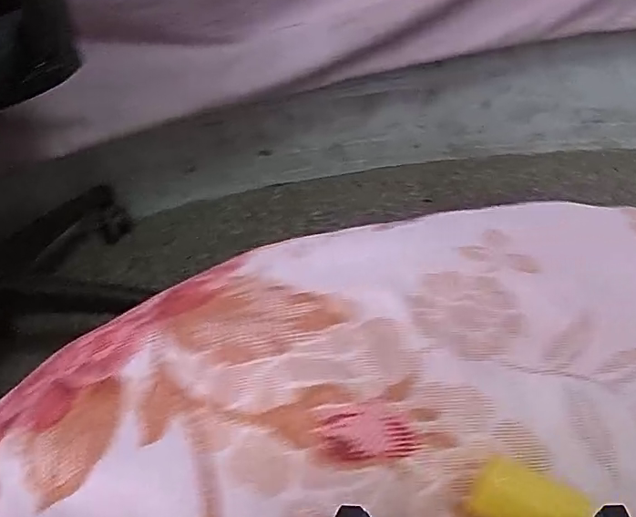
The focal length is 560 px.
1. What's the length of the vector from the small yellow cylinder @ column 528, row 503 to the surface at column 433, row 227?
10.4 cm
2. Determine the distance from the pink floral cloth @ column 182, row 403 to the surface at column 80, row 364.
4.4 cm
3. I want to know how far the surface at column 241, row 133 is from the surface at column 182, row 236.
20.8 cm
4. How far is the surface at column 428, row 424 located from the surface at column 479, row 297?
4.8 cm
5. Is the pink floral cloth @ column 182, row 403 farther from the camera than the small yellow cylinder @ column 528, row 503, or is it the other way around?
the pink floral cloth
